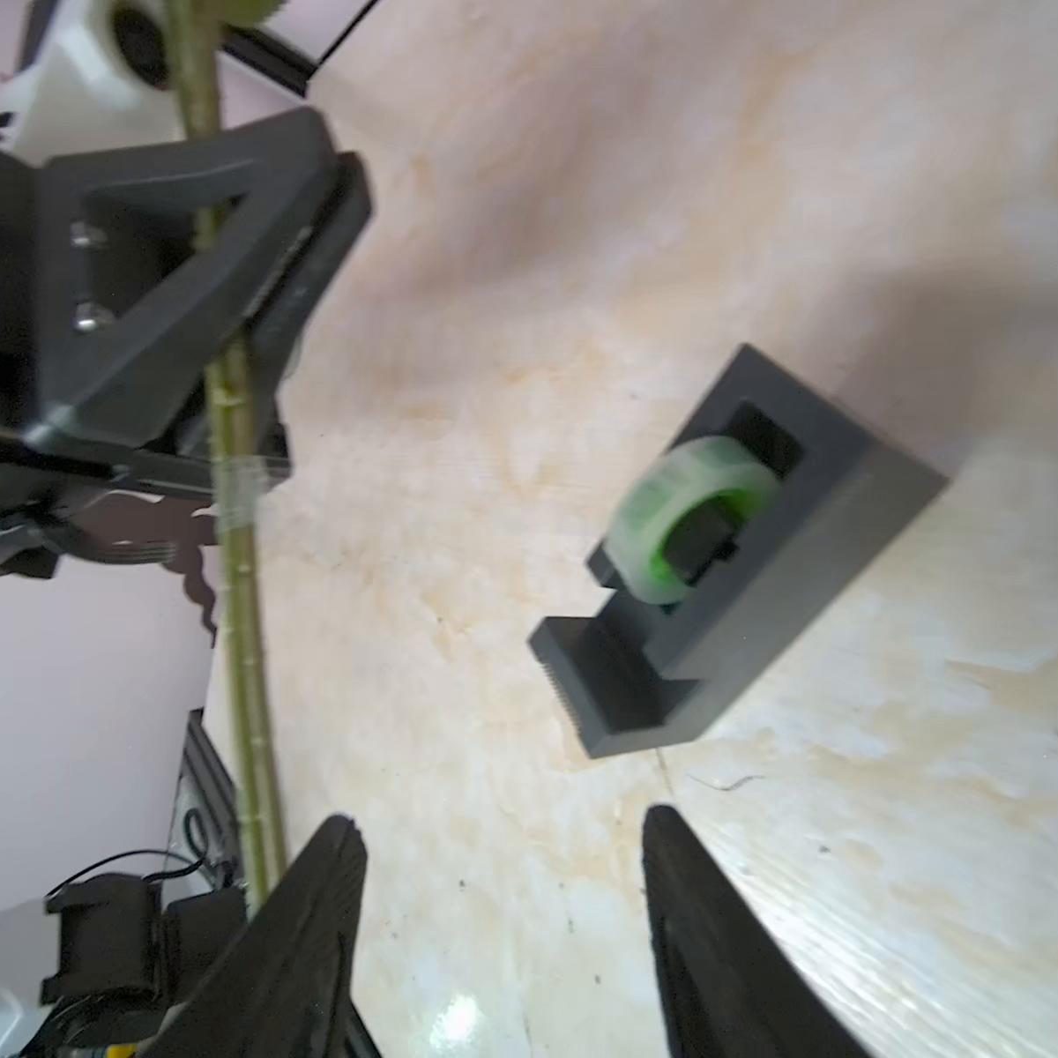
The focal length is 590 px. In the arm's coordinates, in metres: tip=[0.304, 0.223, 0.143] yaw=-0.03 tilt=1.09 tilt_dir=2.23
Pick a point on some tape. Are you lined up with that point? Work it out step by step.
Tape: pixel (692, 522)
Going straight down, the gripper lands at: (846, 783)
Error right in the image ≈ -0.003 m
Error up in the image ≈ 0.063 m
Image right, in the arm's axes = (cos(yaw), sin(yaw)) = (cos(-0.03), sin(-0.03)) = (1.000, -0.030)
Image up, in the arm's axes = (-sin(yaw), cos(yaw)) = (0.030, 1.000)
Move = error right × image right + error up × image up = -0.003 × (1.000, -0.030) + 0.063 × (0.030, 1.000) = (-0.001, 0.063) m
Goal = tip + move = (0.304, 0.223) + (-0.001, 0.063) = (0.303, 0.286) m
Distance to move = √((-0.001)² + 0.063²) = 0.063 m
Lined up (within 0.02 m)? 0.063 ≥ 0.02, so no
